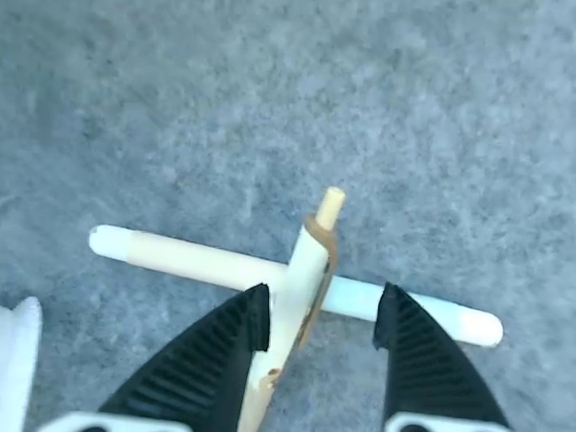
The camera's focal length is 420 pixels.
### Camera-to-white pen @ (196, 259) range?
14 centimeters

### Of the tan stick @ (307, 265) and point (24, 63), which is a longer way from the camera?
point (24, 63)

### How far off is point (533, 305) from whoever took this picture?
14 centimeters

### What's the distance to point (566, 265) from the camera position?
13 centimeters

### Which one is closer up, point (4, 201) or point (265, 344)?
point (265, 344)

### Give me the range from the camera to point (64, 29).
14 centimeters

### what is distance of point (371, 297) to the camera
14 centimeters

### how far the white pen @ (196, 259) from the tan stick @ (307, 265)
4 centimeters

